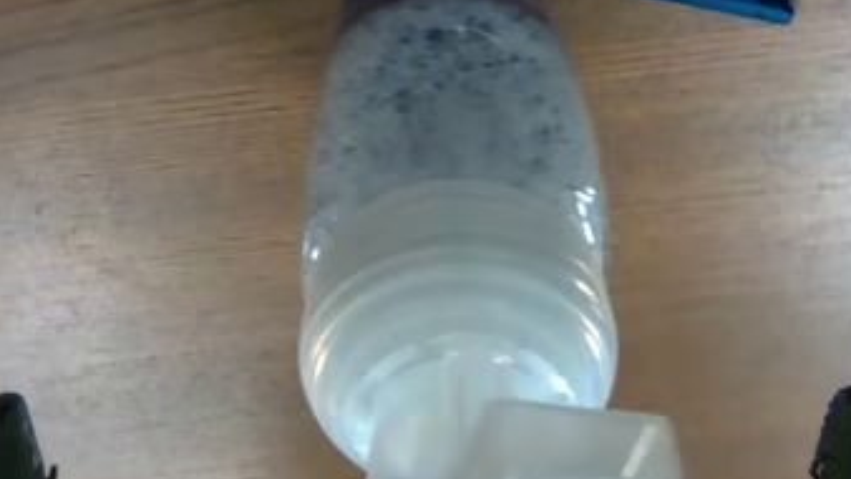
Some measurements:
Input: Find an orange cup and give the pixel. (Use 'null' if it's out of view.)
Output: null
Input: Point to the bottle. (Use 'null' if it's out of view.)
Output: (451,170)
